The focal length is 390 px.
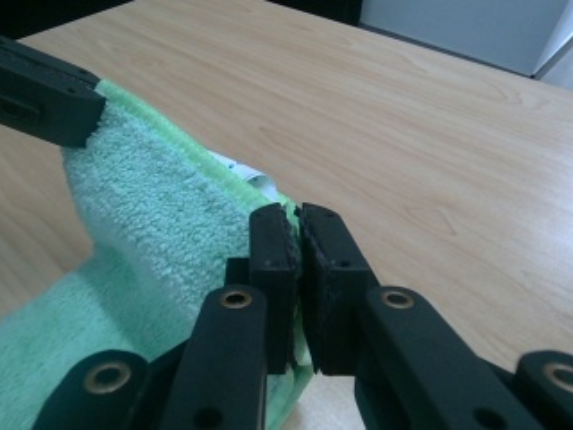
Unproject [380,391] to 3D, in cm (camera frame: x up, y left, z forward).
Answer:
(-3.1, -1.6, 6.9)

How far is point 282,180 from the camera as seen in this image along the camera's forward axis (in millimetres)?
261

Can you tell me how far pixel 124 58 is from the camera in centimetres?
38.2

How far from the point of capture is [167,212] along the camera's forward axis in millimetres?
108

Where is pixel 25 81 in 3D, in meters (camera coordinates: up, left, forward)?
(0.044, 0.087, 0.123)

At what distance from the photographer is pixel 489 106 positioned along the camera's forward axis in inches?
12.86

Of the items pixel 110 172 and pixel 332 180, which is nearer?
pixel 110 172

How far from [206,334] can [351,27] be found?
17.46 inches

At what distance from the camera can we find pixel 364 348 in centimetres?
7.6

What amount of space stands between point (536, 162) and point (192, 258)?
271 millimetres

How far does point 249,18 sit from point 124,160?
0.39 meters

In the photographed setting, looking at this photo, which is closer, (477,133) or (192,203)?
(192,203)

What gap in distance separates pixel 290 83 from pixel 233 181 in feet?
0.89

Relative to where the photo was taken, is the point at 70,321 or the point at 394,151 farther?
the point at 394,151

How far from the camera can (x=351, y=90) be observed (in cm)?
34.2

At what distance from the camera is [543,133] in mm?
302

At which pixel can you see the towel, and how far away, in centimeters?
(149,223), 10.9 centimeters

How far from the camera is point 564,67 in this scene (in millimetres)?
1638
